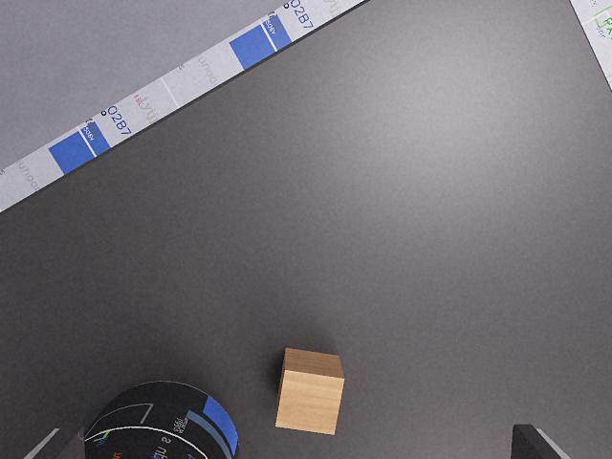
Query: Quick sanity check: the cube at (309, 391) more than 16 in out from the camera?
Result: no
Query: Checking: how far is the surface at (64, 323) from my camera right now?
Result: 9.1 in or so.
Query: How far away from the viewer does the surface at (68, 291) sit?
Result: About 9.1 in.
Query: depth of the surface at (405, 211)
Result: That's 9.1 in.
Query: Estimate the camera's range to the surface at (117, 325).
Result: Approximately 9.2 in.
